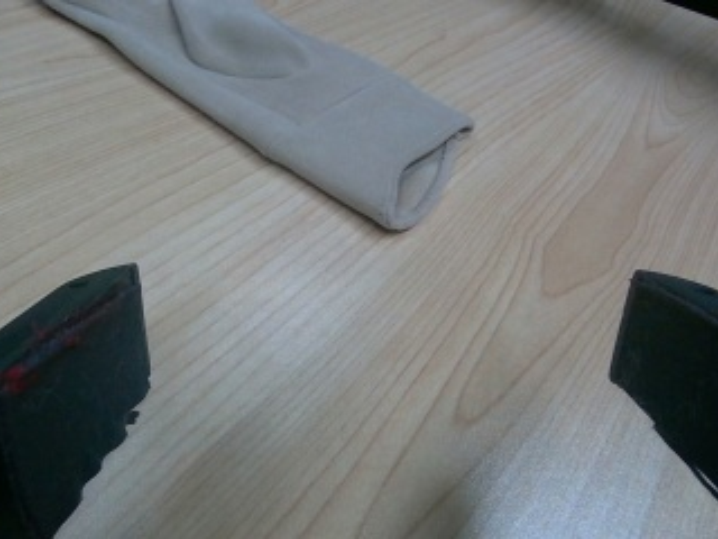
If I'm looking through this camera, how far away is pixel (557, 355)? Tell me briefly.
From where the picture was taken, pixel (557, 355) is about 6 in away.
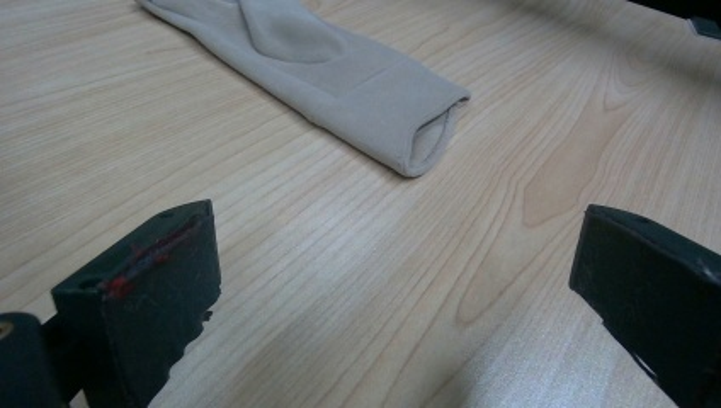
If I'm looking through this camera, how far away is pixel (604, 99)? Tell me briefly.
From where the picture was taken, pixel (604, 99) is about 9 in away.
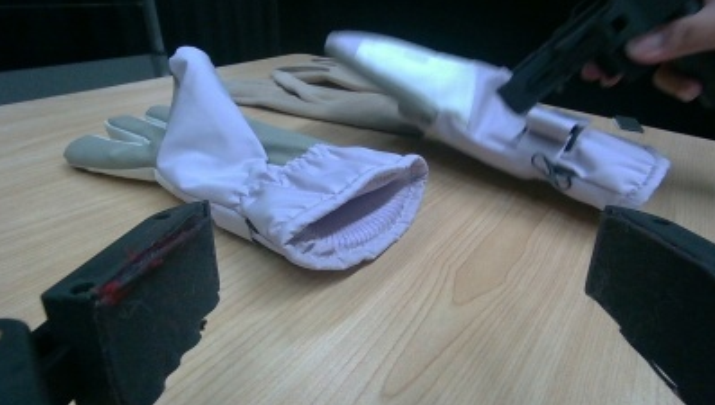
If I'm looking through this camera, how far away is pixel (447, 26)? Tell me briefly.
From where the picture was taken, pixel (447, 26) is about 24 in away.
